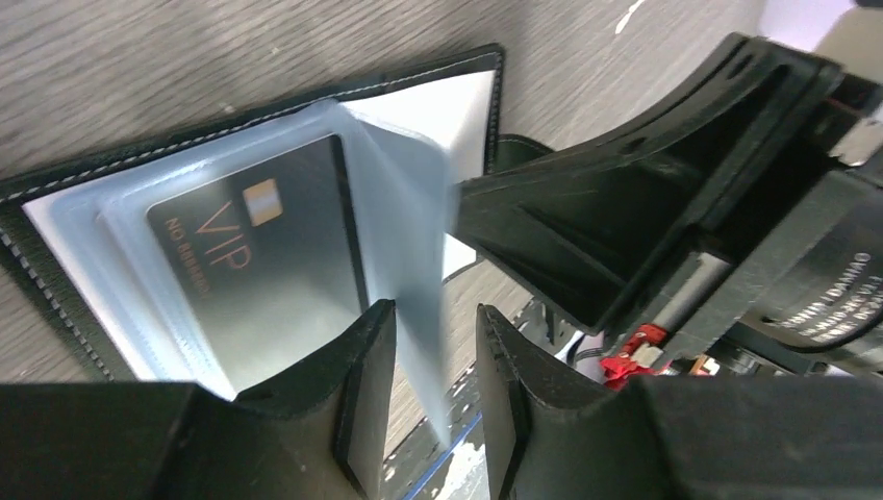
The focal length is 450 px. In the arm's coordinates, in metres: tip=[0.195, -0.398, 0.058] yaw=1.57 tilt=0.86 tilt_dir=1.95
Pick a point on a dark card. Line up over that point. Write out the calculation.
Dark card: at (255, 233)
Spot straight below the gripper: (422, 299)
Error right in the picture ≈ -0.037 m
Error up in the picture ≈ 0.031 m
Picture right, in the arm's axes = (cos(yaw), sin(yaw)) = (cos(1.57), sin(1.57)) = (0.001, 1.000)
Picture up, in the arm's axes = (-sin(yaw), cos(yaw)) = (-1.000, 0.001)
Move = error right · picture right + error up · picture up = -0.037 · (0.001, 1.000) + 0.031 · (-1.000, 0.001) = (-0.031, -0.037) m
Goal = tip + move = (0.195, -0.398) + (-0.031, -0.037) = (0.164, -0.435) m
Distance to move = √((-0.031)² + (-0.037)²) = 0.048 m
Lined up before moving (within 0.02 m)? 0.048 ≥ 0.02, so no
